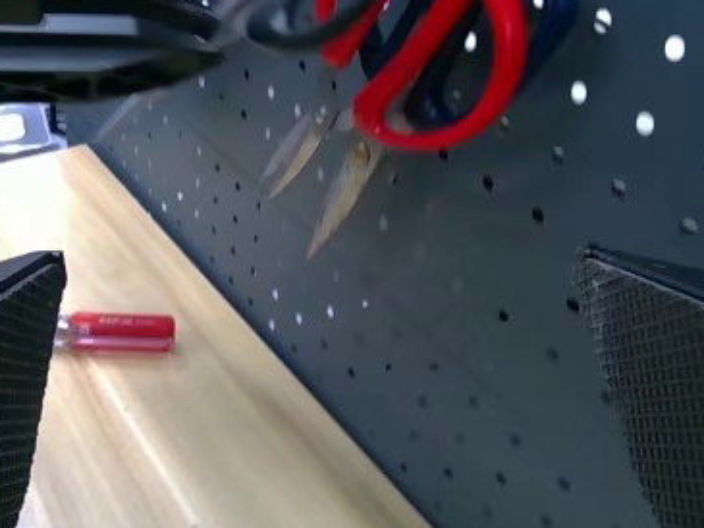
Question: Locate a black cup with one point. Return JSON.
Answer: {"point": null}

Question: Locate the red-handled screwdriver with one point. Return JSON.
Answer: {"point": [116, 330]}

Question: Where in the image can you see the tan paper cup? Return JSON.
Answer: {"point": null}

